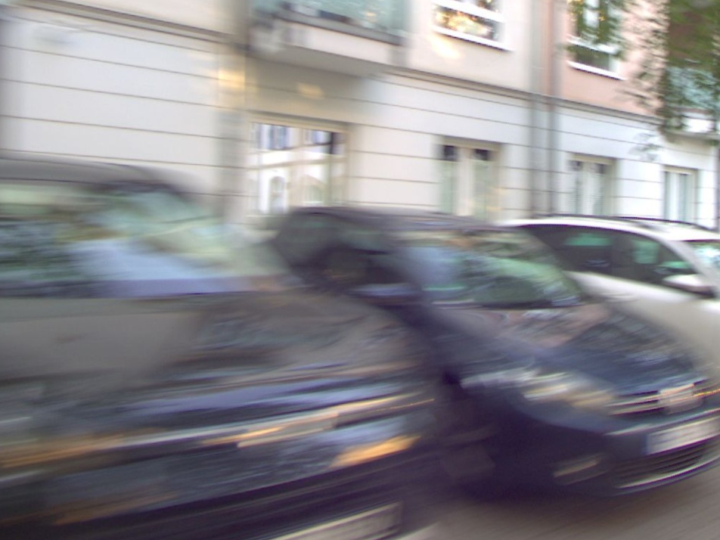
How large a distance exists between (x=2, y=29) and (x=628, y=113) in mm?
10163

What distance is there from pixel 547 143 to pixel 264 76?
5.17 meters

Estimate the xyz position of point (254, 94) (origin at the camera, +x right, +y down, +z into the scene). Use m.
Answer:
(-1.24, -2.04, 9.12)

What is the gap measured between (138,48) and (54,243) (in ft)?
12.9

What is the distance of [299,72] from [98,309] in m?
7.14

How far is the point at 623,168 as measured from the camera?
13339 mm

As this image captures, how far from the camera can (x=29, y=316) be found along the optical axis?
245 centimetres

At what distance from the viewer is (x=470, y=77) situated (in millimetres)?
10953

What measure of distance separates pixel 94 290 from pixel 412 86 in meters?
8.13

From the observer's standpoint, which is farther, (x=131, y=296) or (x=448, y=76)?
(x=448, y=76)

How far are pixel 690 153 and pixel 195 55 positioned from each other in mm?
10393

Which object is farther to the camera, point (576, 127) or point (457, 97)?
point (576, 127)

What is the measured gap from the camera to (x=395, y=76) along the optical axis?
403 inches

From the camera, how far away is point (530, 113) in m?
11.8

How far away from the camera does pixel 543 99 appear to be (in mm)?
11993

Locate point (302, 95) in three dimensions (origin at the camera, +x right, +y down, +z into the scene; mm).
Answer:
(-699, -2116, 9482)

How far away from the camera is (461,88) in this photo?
1094 cm

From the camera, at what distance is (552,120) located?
12095 millimetres

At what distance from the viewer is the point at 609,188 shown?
13452mm

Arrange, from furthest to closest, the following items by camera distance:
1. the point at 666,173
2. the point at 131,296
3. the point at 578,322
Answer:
the point at 666,173 → the point at 578,322 → the point at 131,296

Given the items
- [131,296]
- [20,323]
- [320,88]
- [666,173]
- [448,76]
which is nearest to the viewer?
[20,323]

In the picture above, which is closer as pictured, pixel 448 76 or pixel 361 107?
pixel 361 107

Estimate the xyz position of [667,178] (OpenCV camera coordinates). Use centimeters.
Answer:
(619, -177, 1453)
